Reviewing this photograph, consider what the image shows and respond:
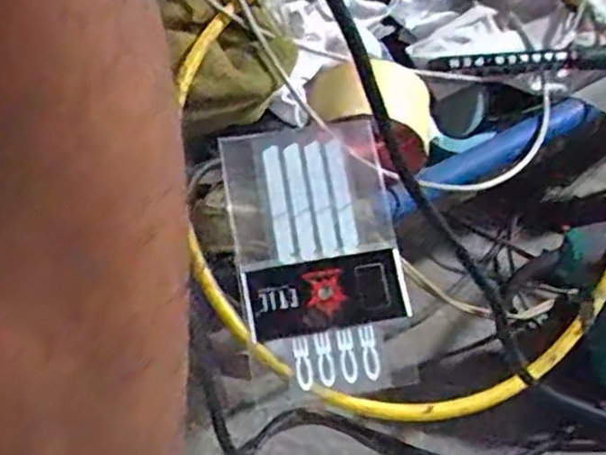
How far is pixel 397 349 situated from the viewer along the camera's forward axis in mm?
578

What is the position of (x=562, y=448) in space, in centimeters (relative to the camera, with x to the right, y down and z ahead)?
(18.0, 15.3, 49.6)

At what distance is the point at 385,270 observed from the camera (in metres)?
0.40

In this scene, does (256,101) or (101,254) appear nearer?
(101,254)

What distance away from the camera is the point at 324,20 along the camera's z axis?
510mm

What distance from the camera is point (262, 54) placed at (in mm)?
446

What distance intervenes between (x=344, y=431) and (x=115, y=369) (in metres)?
0.31

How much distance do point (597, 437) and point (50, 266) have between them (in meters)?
0.42

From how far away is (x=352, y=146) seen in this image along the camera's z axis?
44.4cm

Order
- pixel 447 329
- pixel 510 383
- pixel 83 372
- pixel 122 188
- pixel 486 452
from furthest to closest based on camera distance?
pixel 447 329, pixel 486 452, pixel 510 383, pixel 83 372, pixel 122 188

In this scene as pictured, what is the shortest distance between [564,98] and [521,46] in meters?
0.05

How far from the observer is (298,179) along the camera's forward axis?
16.17 inches

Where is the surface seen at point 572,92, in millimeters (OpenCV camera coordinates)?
(198, -99, 525)

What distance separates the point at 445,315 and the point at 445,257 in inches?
2.46

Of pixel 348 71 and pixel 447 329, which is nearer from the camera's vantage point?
pixel 348 71

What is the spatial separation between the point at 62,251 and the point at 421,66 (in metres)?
0.36

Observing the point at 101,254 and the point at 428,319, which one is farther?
the point at 428,319

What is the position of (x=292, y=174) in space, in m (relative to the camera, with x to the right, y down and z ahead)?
(-0.006, -0.030, 0.412)

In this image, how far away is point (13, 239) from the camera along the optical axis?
0.19 meters

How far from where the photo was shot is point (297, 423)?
20.92 inches

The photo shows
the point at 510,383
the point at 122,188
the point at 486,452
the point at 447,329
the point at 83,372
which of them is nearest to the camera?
the point at 122,188

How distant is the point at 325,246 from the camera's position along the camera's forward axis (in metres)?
0.40

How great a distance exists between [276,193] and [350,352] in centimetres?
9.9
